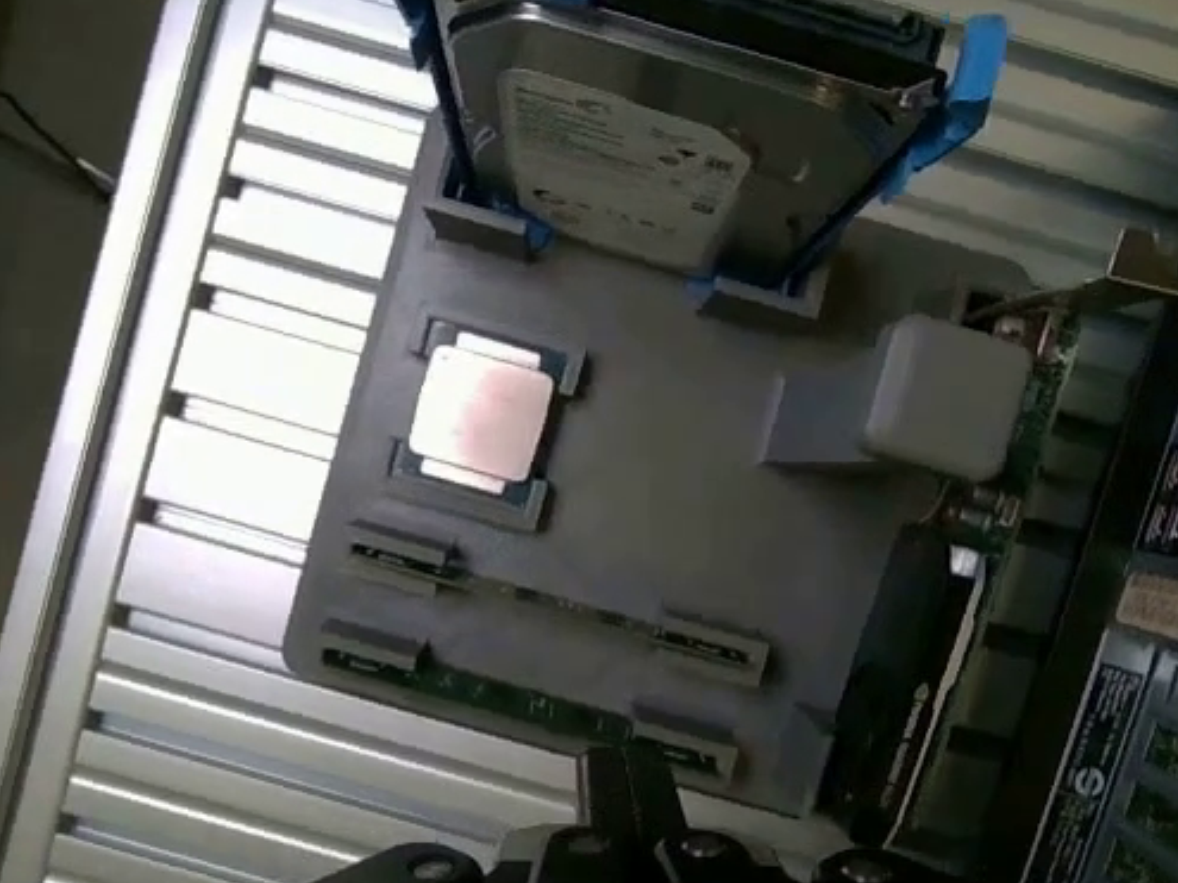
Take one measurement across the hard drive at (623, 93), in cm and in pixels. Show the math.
Actual size: about 10.1 cm
Endpoints: (441, 40), (891, 171)
Size in the image = sqrt((891 - 441)^2 + (171 - 40)^2) = 469 px
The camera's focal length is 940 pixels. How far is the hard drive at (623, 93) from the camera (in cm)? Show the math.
Depth = focal length * actual size / size in the image = 940 * 10.1 / 469 = 20.2 cm
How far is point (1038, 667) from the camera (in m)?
0.321
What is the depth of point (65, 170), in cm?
61.5
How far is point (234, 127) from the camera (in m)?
0.332
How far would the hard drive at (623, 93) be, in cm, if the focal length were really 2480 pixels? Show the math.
Depth = focal length * actual size / size in the image = 2480 * 10.1 / 469 = 53.4 cm
